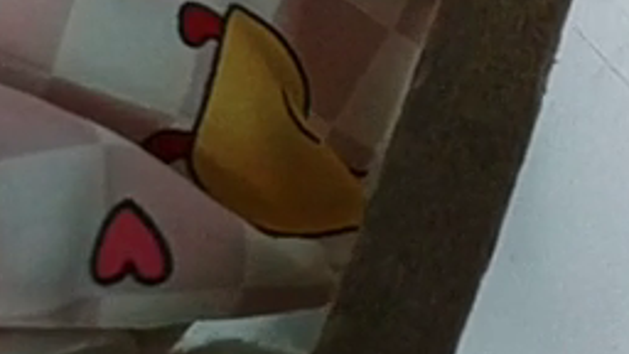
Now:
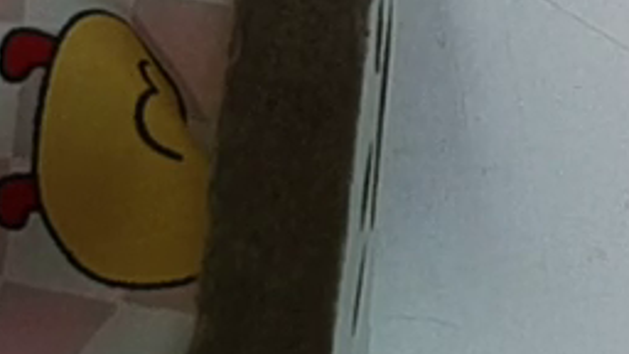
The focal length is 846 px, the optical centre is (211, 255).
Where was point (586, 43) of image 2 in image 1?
out of view
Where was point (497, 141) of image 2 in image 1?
[536, 228]
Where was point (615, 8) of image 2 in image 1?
out of view
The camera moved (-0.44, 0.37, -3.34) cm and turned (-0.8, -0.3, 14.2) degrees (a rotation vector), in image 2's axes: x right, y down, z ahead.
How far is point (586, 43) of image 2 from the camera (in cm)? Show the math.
Same point in image 1: out of view, so can't triangulate
Depth by eye ≈ 24.2 cm
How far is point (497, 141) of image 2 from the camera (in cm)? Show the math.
Same point in image 1: (536, 228)
Lens distortion: too large to triangulate
Depth by eye ≈ 24.8 cm
